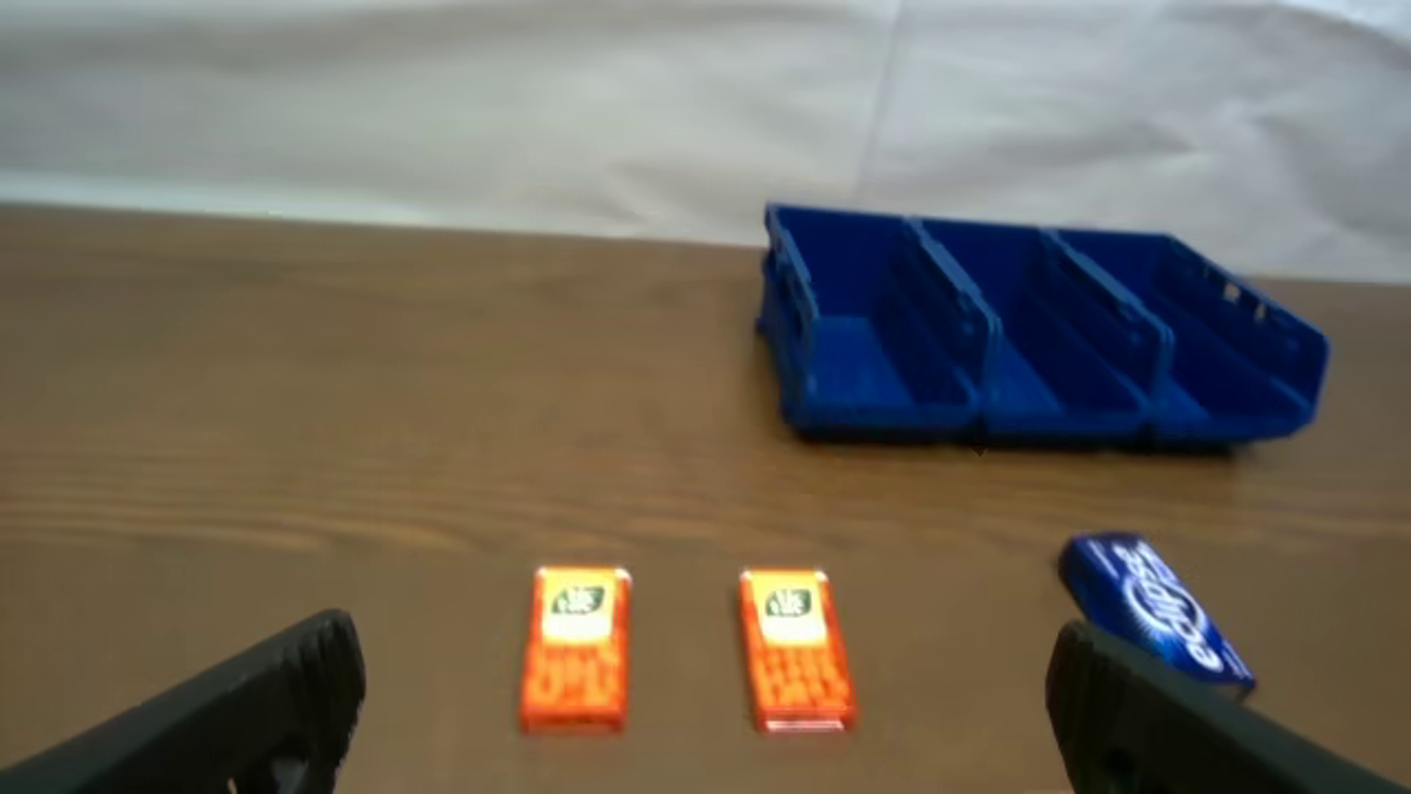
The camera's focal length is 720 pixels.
Q1. real length of the orange box seen at x=801, y=682 in cm? No need to be exact. Number only.
A1. 6

Q2. closer to camera: the blue tray seen at x=982, y=331 or the orange box seen at x=801, y=682?
A2. orange box

Q3. Tell me the distance between the orange box seen at x=801, y=682 and the blue tray seen at x=982, y=331. In cm, please. No need to be exact. Number only.
A3. 21

Q4. What is the depth value of the blue pack seen at x=1134, y=596 in cm? No need to be exact. Number only.
A4. 30

